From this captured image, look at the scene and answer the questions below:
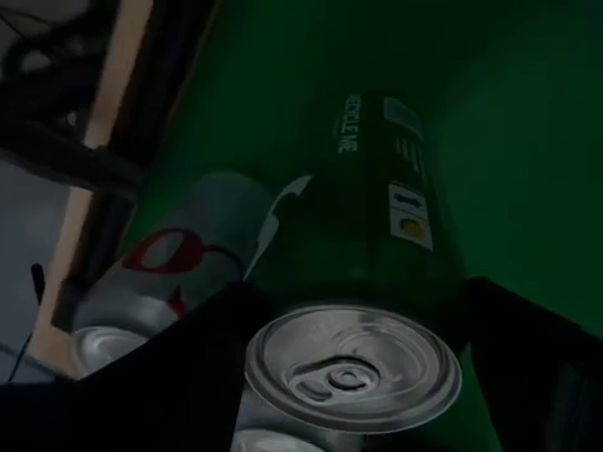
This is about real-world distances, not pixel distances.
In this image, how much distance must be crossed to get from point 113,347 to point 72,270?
17.1 centimetres

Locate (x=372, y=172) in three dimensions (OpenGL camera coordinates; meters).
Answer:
(0.021, 0.015, -0.117)

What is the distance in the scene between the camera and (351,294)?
8.6cm

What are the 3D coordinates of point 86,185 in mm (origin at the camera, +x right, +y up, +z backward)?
(-116, 22, -220)

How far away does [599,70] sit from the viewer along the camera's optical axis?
178 millimetres

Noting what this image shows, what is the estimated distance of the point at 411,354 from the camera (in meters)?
0.091

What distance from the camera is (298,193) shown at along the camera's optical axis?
12.0 centimetres

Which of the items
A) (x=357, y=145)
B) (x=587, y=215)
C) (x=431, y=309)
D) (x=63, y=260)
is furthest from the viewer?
(x=63, y=260)

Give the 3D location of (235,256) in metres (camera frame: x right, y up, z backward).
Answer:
(-0.028, -0.013, -0.172)

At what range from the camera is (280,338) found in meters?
0.095

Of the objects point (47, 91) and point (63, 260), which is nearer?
point (47, 91)

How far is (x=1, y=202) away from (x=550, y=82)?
1.703 metres

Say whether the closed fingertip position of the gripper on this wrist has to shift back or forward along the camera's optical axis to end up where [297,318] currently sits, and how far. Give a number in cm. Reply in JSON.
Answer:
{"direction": "back", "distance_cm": 1.9}

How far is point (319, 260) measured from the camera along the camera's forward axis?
0.314 feet

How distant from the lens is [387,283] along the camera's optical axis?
0.089m

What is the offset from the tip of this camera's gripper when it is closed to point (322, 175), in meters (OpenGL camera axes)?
(-0.006, 0.036, -0.013)

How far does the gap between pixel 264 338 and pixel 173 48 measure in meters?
0.162

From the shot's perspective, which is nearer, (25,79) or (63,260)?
(25,79)

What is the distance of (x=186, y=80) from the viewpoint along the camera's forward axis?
21.8cm

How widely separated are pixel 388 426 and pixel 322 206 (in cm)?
6.1

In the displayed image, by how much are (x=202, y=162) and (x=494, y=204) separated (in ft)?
0.559

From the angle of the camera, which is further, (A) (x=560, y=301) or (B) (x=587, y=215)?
(A) (x=560, y=301)

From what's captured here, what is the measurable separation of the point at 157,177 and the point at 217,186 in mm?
69

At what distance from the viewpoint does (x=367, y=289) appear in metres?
0.087

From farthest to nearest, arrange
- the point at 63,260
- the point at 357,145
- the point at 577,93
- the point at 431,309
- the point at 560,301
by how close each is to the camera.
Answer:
the point at 63,260 → the point at 560,301 → the point at 577,93 → the point at 357,145 → the point at 431,309

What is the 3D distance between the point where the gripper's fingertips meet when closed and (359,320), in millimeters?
21

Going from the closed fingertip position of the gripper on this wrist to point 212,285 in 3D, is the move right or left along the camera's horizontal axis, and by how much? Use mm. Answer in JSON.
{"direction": "left", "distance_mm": 46}
